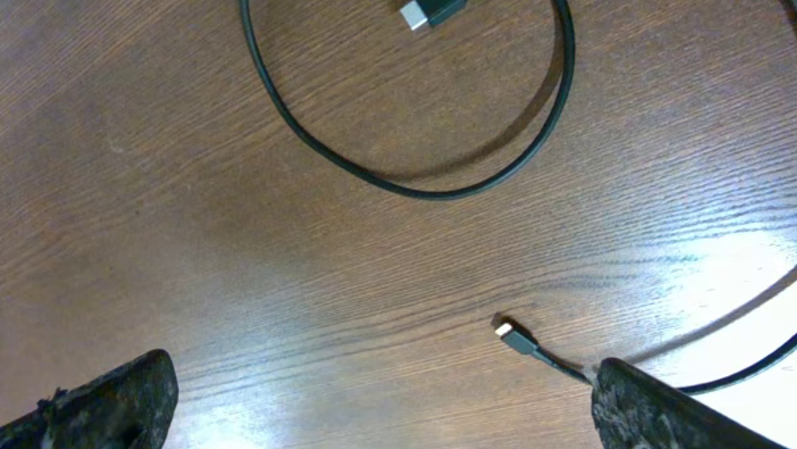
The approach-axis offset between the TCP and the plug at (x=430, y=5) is 0.176 m.
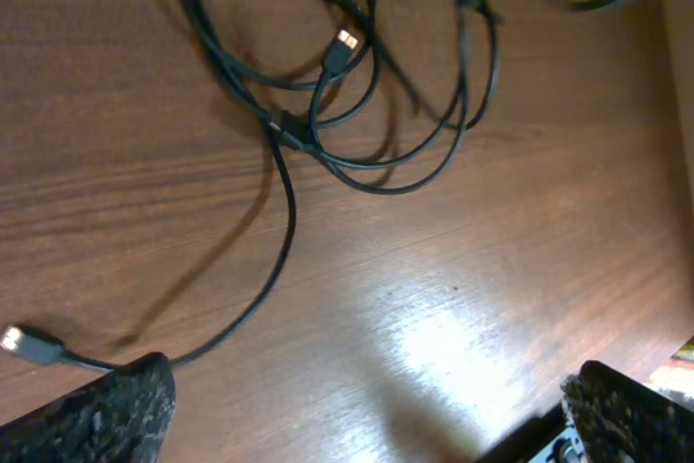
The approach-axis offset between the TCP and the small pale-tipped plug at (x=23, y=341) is 0.112 m.
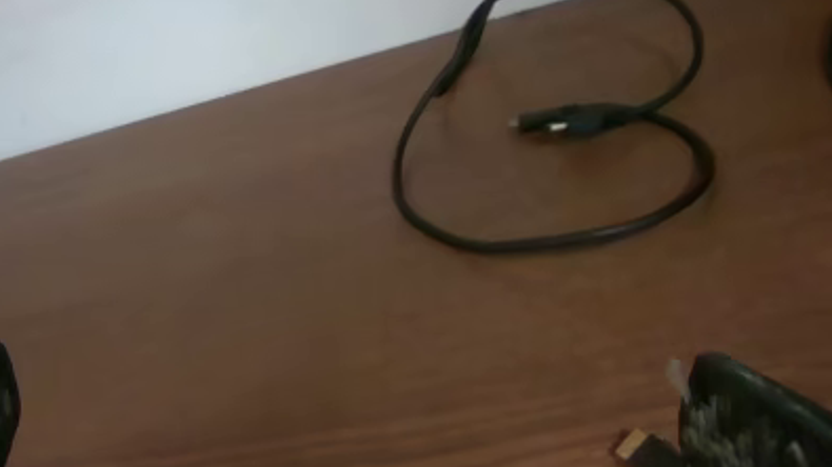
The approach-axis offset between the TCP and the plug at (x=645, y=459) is 0.101 m.
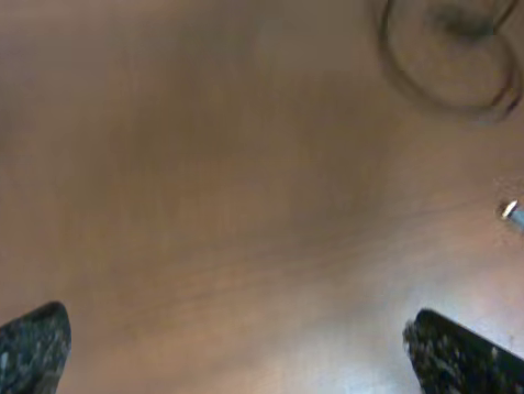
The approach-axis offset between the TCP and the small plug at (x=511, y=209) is 0.267 m.
